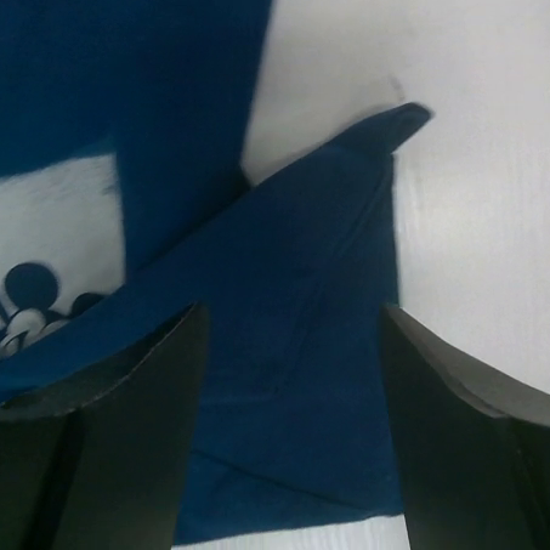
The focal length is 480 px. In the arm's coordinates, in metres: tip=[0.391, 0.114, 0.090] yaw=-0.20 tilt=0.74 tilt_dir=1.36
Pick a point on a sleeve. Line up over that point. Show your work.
Sleeve: at (304, 321)
Spot straight below the gripper: (288, 282)
Offset right in the image ≈ 0.007 m
Offset up in the image ≈ -0.019 m
Image right, in the arm's axes = (cos(yaw), sin(yaw)) = (cos(-0.20), sin(-0.20)) = (0.980, -0.199)
Image up, in the arm's axes = (-sin(yaw), cos(yaw)) = (0.199, 0.980)
Move = offset right × image right + offset up × image up = 0.007 × (0.980, -0.199) + (-0.019) × (0.199, 0.980) = (0.003, -0.020) m
New position = tip + move = (0.391, 0.114) + (0.003, -0.020) = (0.394, 0.094) m
Length of the move = √(0.003² + (-0.020)²) = 0.02022 m
Lined up before moving (within 0.02 m)? 0.02022 ≥ 0.02, so no
